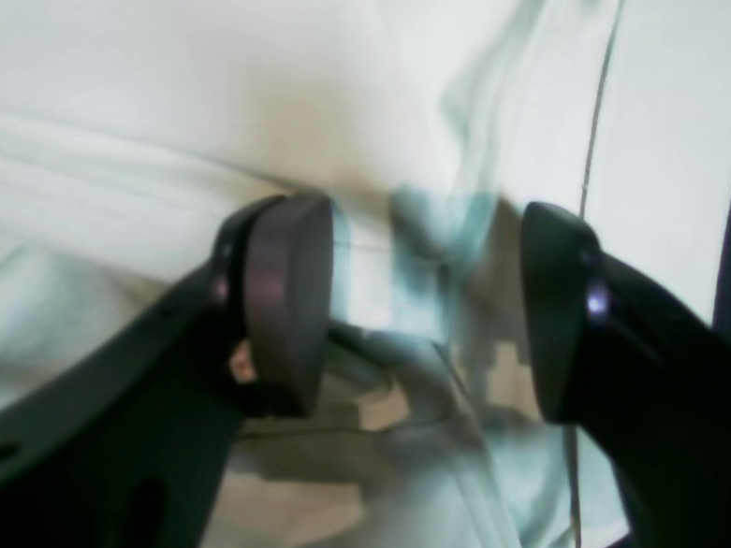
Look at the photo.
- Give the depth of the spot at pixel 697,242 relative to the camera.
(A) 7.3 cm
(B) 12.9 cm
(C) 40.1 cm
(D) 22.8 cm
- B
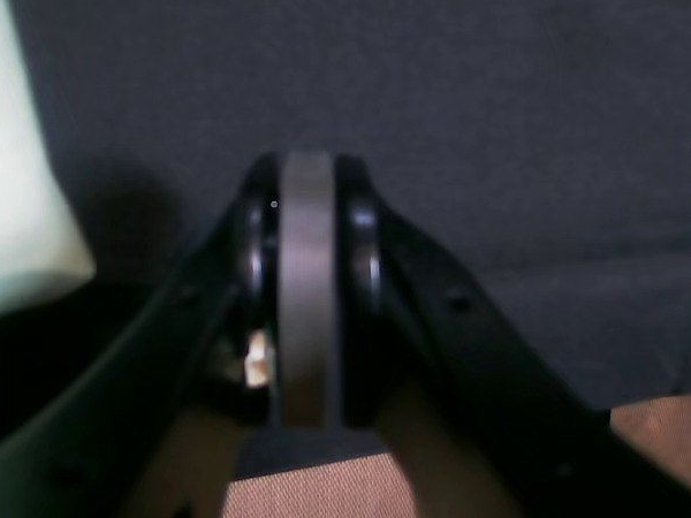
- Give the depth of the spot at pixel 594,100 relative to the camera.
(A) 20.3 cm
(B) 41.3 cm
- A
